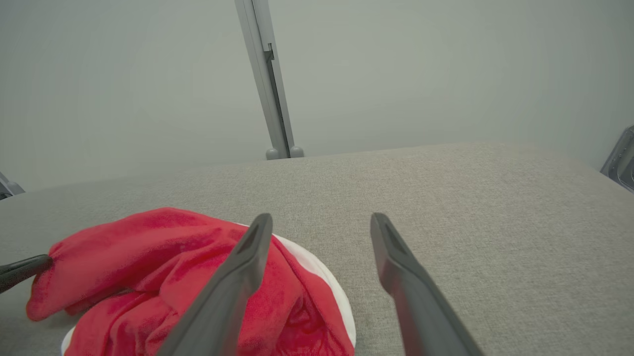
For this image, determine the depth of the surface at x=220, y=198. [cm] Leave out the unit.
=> 31.2
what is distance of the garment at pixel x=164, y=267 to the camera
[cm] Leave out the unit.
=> 15.5
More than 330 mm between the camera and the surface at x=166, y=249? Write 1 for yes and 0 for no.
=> 0
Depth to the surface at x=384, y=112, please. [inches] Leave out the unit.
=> 25.5
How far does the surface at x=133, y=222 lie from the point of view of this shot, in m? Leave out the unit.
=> 0.187
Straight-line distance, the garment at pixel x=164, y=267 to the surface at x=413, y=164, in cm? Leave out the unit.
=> 31.2
